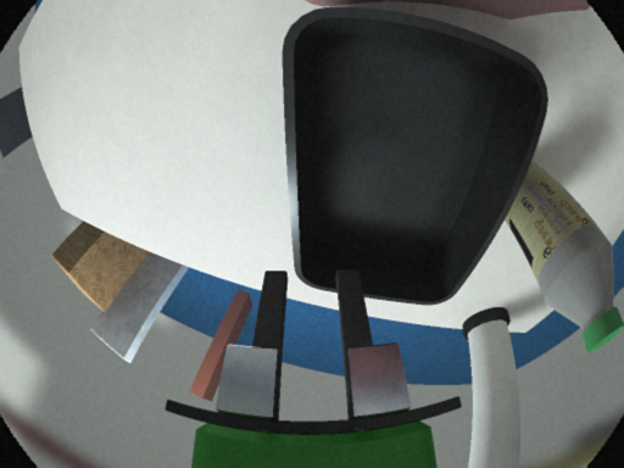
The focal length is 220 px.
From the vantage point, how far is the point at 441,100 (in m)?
0.125

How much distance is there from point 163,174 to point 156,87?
0.114 meters

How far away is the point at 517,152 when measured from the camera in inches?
3.64

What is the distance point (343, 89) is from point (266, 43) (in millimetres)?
73

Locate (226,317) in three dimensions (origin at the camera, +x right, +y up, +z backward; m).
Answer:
(-0.847, -0.823, -1.994)

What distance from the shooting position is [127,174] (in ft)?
0.833

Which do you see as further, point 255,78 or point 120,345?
point 120,345

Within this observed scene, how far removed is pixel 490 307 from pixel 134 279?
1599 millimetres

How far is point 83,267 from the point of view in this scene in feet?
1.930

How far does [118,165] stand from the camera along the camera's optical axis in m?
0.245

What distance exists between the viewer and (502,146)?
10.9 centimetres

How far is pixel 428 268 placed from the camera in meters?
0.217

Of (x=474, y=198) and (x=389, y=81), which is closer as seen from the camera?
(x=389, y=81)

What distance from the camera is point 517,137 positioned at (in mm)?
90

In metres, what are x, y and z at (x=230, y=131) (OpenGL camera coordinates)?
(-0.076, 0.096, -0.185)

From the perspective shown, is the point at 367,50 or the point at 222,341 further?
the point at 222,341

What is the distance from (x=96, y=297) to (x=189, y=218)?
963mm

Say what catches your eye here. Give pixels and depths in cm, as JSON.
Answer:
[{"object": "bin", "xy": [402, 148], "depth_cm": 15.9}, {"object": "bottle", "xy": [549, 256], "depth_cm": 8.3}]
